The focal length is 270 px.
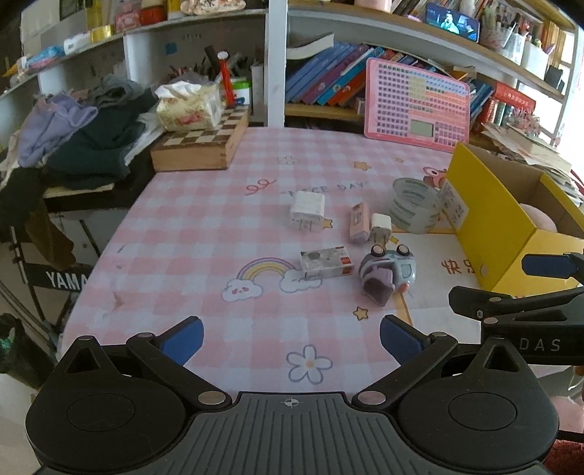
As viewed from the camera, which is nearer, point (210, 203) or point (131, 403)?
point (131, 403)

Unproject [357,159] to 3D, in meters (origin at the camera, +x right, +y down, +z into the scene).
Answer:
(0.129, -0.186, 0.517)

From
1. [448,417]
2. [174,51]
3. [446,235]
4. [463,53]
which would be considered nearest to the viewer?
[448,417]

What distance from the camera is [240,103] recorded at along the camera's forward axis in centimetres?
62.6

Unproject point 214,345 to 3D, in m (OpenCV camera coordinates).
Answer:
(-0.073, 0.086, 0.235)

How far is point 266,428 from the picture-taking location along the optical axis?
5.0cm

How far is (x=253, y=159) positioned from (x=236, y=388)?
407 millimetres

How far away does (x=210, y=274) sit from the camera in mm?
294

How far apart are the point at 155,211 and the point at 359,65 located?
60.3 centimetres

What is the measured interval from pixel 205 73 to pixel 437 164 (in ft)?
2.335

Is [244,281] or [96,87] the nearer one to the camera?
[244,281]

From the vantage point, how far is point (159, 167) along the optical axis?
44.7cm

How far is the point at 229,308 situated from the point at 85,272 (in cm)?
84.7

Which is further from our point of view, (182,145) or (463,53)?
(463,53)

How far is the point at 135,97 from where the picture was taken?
465mm

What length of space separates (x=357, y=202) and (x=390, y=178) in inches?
4.88

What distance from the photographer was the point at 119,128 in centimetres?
42.6

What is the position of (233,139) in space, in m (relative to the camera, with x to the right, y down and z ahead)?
(-0.114, -0.217, 0.488)

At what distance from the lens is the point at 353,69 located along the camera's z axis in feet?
1.914

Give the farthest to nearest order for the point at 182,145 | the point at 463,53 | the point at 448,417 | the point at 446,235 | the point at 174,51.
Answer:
the point at 174,51 > the point at 463,53 > the point at 182,145 > the point at 446,235 > the point at 448,417

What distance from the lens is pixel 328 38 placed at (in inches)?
19.60

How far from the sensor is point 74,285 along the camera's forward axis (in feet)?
2.501

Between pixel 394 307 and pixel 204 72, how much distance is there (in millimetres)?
833
